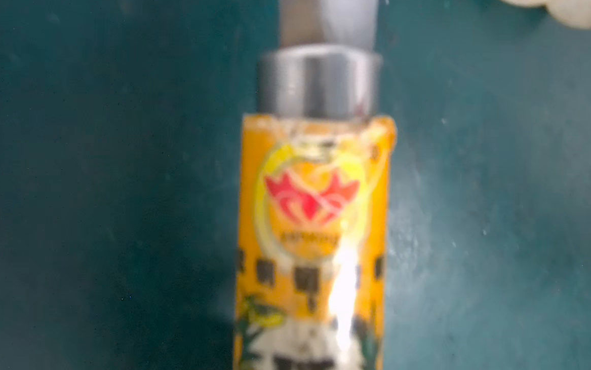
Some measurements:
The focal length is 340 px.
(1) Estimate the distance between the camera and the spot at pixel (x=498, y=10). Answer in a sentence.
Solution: The spot at pixel (x=498, y=10) is at a depth of 101 millimeters.
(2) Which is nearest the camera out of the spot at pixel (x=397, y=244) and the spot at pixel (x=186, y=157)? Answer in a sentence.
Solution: Of the spot at pixel (x=186, y=157) and the spot at pixel (x=397, y=244), the one nearer the lens is the spot at pixel (x=186, y=157).
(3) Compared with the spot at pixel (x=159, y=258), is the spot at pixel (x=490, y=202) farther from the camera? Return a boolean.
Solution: True
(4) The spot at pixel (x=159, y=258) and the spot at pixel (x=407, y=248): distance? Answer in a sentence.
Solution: The direct distance between the spot at pixel (x=159, y=258) and the spot at pixel (x=407, y=248) works out to 72 millimeters.
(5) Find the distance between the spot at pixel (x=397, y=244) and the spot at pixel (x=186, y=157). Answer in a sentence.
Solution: From the spot at pixel (x=397, y=244) to the spot at pixel (x=186, y=157) it is 66 millimeters.
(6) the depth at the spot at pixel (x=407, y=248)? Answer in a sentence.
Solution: The depth at the spot at pixel (x=407, y=248) is 106 millimeters.
